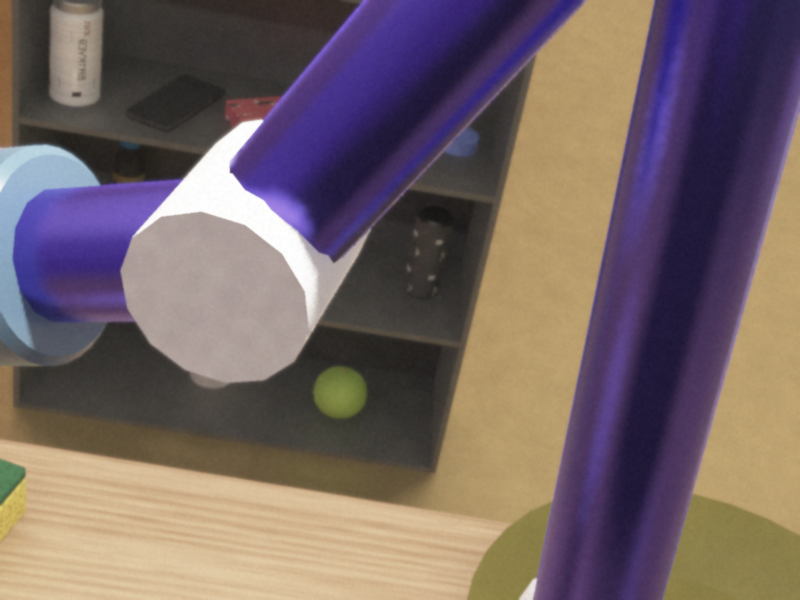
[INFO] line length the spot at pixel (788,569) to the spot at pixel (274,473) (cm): 127.3
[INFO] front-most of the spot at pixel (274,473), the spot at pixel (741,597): spot at pixel (741,597)
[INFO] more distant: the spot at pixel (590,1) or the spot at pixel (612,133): spot at pixel (590,1)
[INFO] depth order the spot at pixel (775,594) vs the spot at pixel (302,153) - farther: spot at pixel (775,594)
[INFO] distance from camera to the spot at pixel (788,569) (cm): 78.6
